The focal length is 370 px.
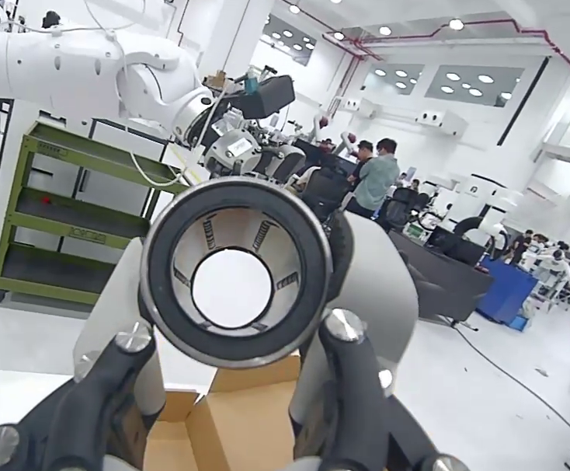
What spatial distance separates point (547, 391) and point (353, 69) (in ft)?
18.239

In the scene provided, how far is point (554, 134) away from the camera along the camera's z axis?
19.094ft

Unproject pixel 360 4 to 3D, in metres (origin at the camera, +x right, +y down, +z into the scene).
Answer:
(1.217, -3.764, 6.251)

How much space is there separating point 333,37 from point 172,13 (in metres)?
2.810

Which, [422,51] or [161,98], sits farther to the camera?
[422,51]

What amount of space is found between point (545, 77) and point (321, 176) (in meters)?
4.168

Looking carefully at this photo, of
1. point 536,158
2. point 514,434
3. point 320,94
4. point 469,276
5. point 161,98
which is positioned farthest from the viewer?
point 320,94

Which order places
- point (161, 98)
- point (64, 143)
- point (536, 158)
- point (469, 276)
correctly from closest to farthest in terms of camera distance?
point (161, 98), point (64, 143), point (469, 276), point (536, 158)

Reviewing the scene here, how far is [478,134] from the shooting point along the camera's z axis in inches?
251.74

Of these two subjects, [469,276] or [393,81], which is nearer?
[469,276]

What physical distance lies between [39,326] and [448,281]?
3311 mm

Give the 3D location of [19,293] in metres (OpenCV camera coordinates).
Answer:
(-1.218, 0.267, 1.521)

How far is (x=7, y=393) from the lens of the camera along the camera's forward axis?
0.513 meters

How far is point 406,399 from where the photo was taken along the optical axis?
7.710 feet

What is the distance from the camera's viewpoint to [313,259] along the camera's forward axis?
0.100 m

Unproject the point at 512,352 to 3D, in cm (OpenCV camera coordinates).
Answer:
(227.4, 118.4, 400.1)

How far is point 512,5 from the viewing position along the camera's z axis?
4.565 m

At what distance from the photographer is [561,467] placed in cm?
237.1

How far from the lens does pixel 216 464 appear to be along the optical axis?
0.533 metres

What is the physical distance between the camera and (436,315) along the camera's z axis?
3.950 meters

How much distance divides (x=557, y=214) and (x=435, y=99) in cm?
264.5

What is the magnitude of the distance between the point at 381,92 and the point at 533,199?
3021mm

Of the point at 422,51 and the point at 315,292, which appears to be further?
the point at 422,51
